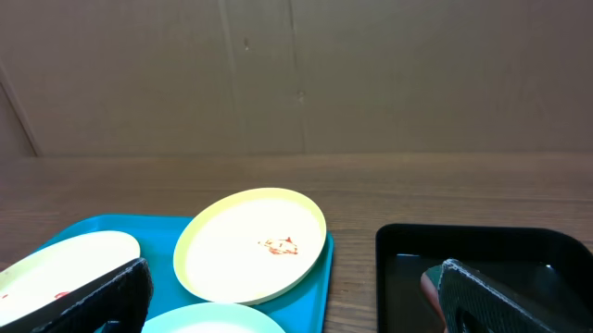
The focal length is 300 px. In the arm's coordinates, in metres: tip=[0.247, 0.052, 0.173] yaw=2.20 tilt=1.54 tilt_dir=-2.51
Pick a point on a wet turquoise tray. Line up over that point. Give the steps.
Wet turquoise tray: at (295, 309)
Spot straight below the gripper: below the image
Gap right in the image ≈ -0.022 m
Gap up in the image ≈ 0.135 m
Image right, in the arm's axes = (cos(yaw), sin(yaw)) = (cos(2.20), sin(2.20)) = (-0.589, 0.808)
Image up, in the arm's axes = (-sin(yaw), cos(yaw)) = (-0.808, -0.589)
Move = gap right × image right + gap up × image up = -0.022 × (-0.589, 0.808) + 0.135 × (-0.808, -0.589) = (-0.096, -0.097) m
Target = tip + move = (0.247, 0.052) + (-0.096, -0.097) = (0.151, -0.045) m
Distance to move = √((-0.096)² + (-0.097)²) = 0.136 m
Lined up already (within 0.02 m)? 0.136 ≥ 0.02, so no
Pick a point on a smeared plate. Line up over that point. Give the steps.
Smeared plate: at (250, 245)
Spot straight below the gripper: below the image
Gap right in the image ≈ -0.077 m
Gap up in the image ≈ 0.227 m
Image right, in the arm's axes = (cos(yaw), sin(yaw)) = (cos(2.20), sin(2.20)) = (-0.589, 0.808)
Image up, in the arm's axes = (-sin(yaw), cos(yaw)) = (-0.808, -0.589)
Move = gap right × image right + gap up × image up = -0.077 × (-0.589, 0.808) + 0.227 × (-0.808, -0.589) = (-0.138, -0.196) m
Target = tip + move = (0.247, 0.052) + (-0.138, -0.196) = (0.109, -0.144) m
Distance to move = √((-0.138)² + (-0.196)²) = 0.240 m
Lined up already (within 0.02 m)? 0.240 ≥ 0.02, so no
